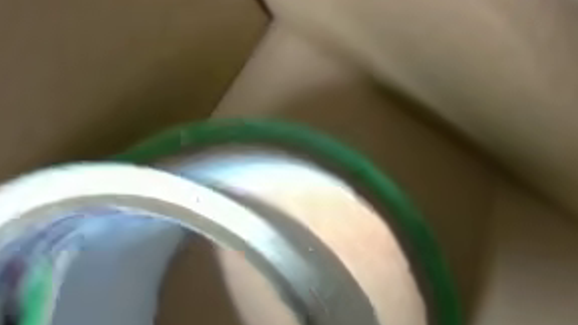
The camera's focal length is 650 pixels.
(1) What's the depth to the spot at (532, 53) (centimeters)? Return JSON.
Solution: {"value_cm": 10.2}
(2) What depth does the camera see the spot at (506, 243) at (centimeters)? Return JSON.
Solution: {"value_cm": 16.4}
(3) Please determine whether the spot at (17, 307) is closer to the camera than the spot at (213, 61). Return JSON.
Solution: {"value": true}
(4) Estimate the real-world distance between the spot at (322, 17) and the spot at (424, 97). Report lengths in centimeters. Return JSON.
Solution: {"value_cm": 3.1}
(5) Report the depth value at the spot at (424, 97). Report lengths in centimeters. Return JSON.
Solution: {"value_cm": 15.7}
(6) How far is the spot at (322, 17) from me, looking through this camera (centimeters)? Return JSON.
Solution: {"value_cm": 15.6}
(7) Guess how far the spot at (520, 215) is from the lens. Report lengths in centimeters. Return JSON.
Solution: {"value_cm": 16.5}
